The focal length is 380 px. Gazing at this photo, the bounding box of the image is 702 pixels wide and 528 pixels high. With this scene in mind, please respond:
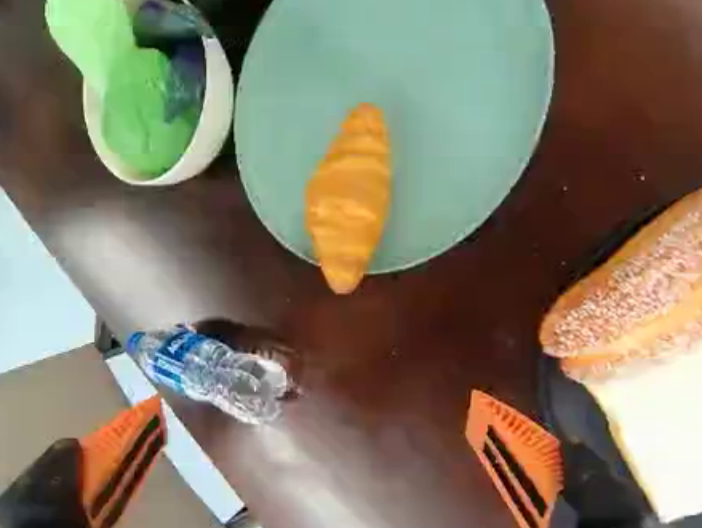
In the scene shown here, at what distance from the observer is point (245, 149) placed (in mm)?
367

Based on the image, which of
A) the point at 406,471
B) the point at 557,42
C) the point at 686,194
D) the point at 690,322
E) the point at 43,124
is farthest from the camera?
the point at 43,124

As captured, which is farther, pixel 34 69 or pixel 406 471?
pixel 34 69

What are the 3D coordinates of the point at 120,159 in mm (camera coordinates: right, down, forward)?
(-217, -98, 360)

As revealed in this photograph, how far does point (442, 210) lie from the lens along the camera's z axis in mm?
309

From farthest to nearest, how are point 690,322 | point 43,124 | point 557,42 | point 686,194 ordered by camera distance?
point 43,124
point 557,42
point 686,194
point 690,322

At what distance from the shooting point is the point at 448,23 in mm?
309

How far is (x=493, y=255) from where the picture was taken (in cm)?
30.2

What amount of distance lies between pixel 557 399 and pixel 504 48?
24.6cm

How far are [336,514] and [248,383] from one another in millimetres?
162

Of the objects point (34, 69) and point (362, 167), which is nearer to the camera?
point (362, 167)

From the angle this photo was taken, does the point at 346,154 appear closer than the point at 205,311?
Yes

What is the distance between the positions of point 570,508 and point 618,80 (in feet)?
0.89

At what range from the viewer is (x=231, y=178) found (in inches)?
15.54

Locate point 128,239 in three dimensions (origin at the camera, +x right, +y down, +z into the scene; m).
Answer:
(-0.272, -0.031, 0.455)

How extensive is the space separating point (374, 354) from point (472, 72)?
225 millimetres

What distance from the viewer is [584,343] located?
225 mm

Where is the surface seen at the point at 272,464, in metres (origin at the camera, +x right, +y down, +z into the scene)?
(-0.083, 0.213, 0.375)

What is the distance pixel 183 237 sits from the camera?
42.1cm

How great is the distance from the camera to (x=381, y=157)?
30.2 centimetres

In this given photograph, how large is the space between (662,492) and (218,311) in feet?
1.29

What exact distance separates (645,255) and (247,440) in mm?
374

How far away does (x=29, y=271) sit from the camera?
5.842 feet
